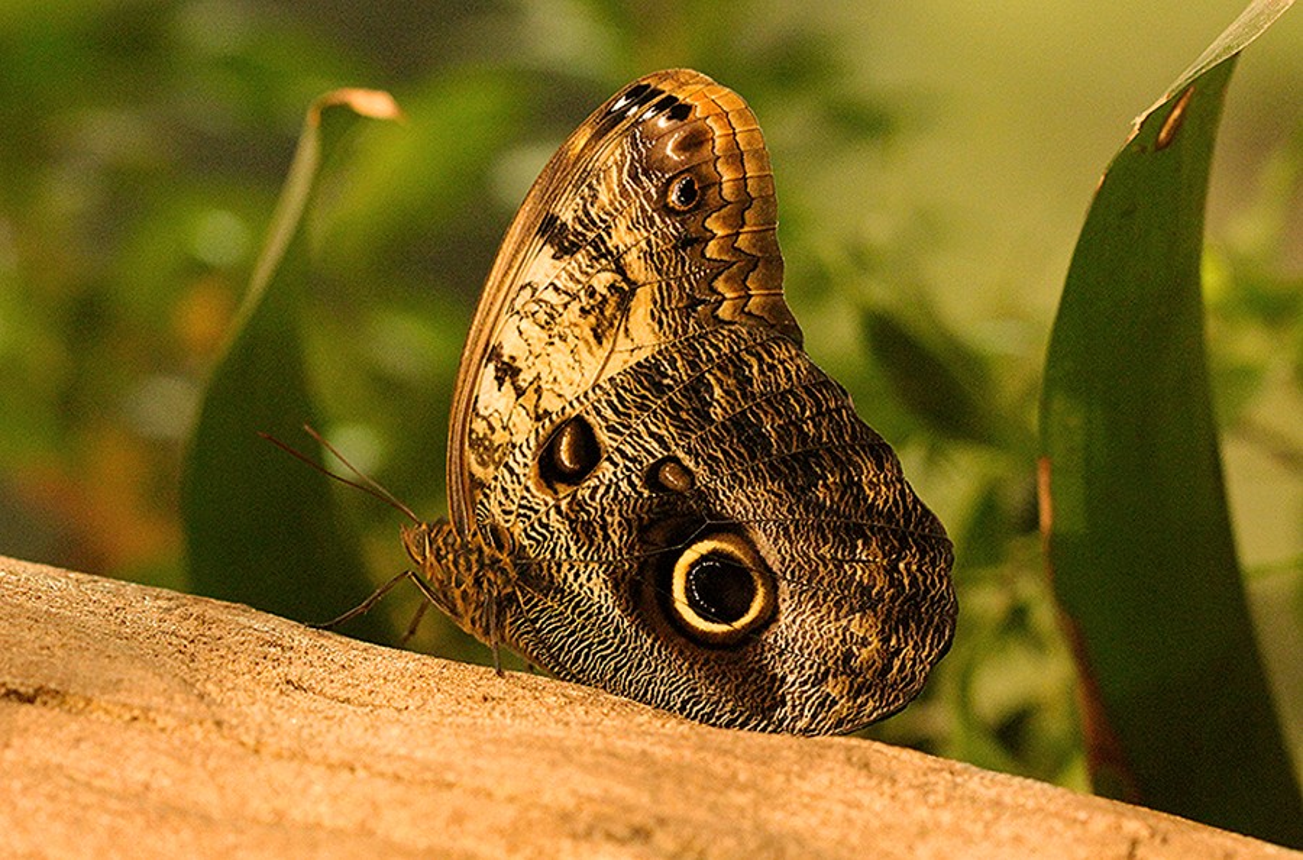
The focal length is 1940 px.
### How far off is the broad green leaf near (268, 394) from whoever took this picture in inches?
~11.9 inches

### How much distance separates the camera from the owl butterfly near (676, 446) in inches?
~10.5 inches

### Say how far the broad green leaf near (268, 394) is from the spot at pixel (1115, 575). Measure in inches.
~5.2 inches

